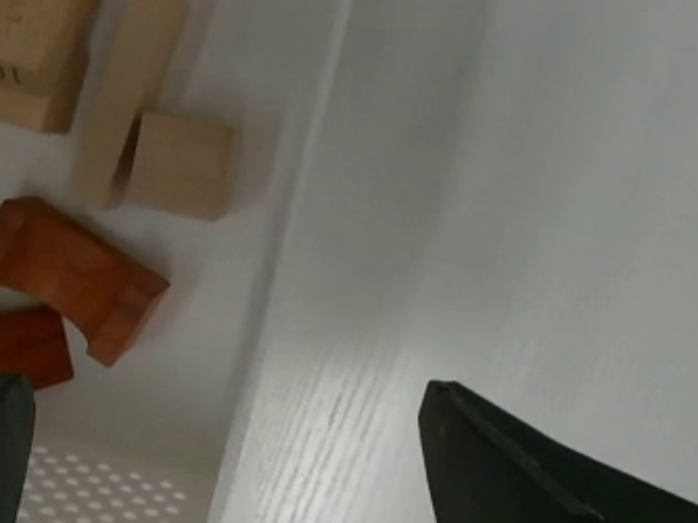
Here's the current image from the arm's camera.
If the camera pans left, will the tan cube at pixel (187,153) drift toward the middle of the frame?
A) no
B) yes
B)
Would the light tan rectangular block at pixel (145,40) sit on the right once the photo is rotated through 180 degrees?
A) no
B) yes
B)
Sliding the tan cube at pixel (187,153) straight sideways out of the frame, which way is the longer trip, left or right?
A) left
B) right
B)
